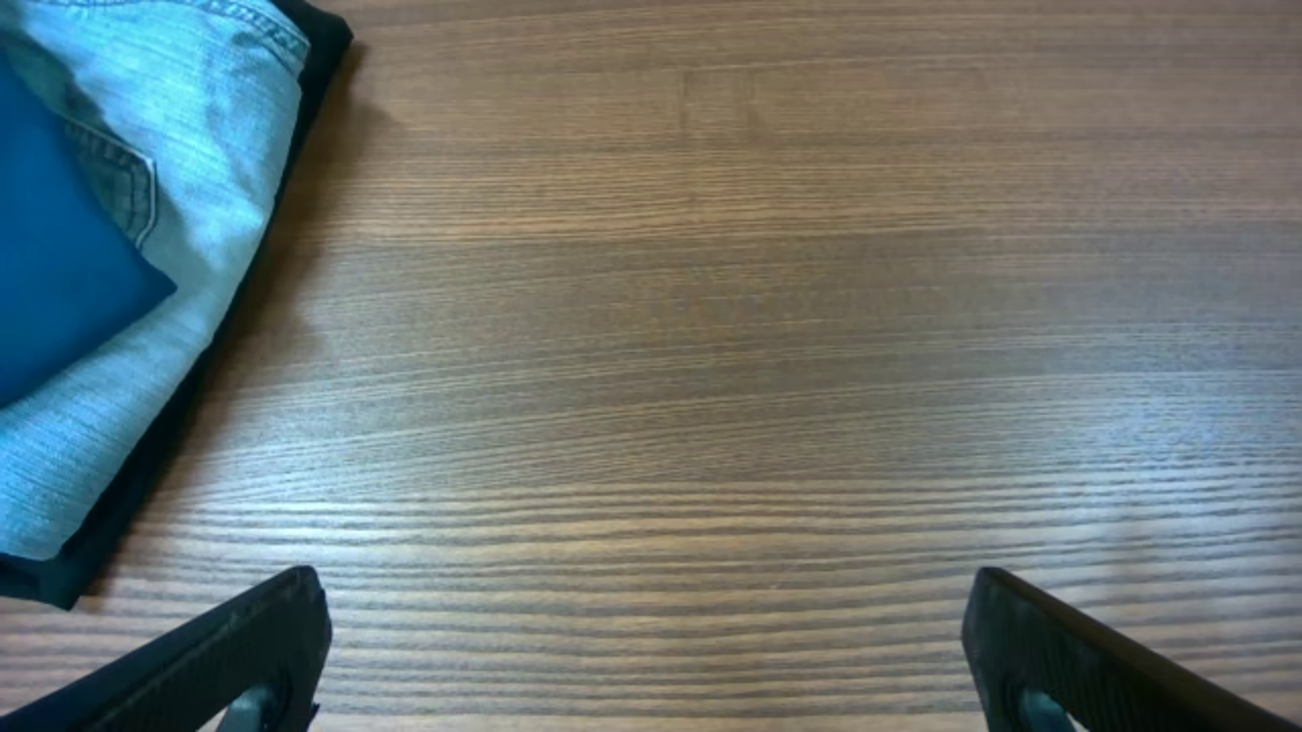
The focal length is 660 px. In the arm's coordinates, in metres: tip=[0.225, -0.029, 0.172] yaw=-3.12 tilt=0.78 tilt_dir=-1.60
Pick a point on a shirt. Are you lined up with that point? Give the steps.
Shirt: at (60, 285)
Going straight down, the gripper lands at: (631, 592)
Gap right in the picture ≈ -0.196 m
Gap up in the picture ≈ 0.097 m
Picture right, in the arm's axes = (cos(yaw), sin(yaw)) = (cos(-3.12), sin(-3.12)) = (-1.000, -0.022)
Picture up, in the arm's axes = (-sin(yaw), cos(yaw)) = (0.022, -1.000)
Move = gap right × picture right + gap up × picture up = -0.196 × (-1.000, -0.022) + 0.097 × (0.022, -1.000) = (0.198, -0.093) m
New position = tip + move = (0.225, -0.029) + (0.198, -0.093) = (0.423, -0.122) m
Distance to move = √(0.198² + (-0.093)²) = 0.219 m
Lined up (within 0.02 m)? 0.219 ≥ 0.02, so no
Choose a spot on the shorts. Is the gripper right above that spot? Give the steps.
Shorts: at (184, 224)
Going straight down, the gripper lands at: (631, 592)
Gap right in the picture ≈ -0.183 m
Gap up in the picture ≈ 0.139 m
Picture right, in the arm's axes = (cos(yaw), sin(yaw)) = (cos(-3.12), sin(-3.12)) = (-1.000, -0.022)
Picture up, in the arm's axes = (-sin(yaw), cos(yaw)) = (0.022, -1.000)
Move = gap right × picture right + gap up × picture up = -0.183 × (-1.000, -0.022) + 0.139 × (0.022, -1.000) = (0.186, -0.135) m
New position = tip + move = (0.225, -0.029) + (0.186, -0.135) = (0.411, -0.164) m
Distance to move = √(0.186² + (-0.135)²) = 0.230 m
Lined up (within 0.02 m)? 0.230 ≥ 0.02, so no
